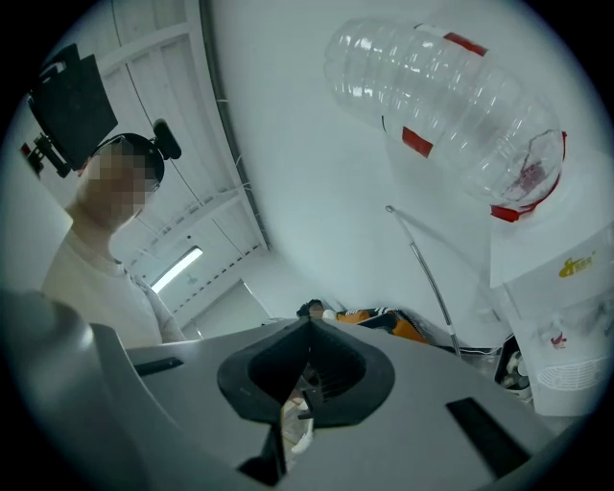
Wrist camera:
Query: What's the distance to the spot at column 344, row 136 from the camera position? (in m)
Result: I'd estimate 0.483 meters.
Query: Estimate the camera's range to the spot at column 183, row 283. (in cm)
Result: Somewhere near 231.3 centimeters.
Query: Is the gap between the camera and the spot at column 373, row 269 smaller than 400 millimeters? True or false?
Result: false
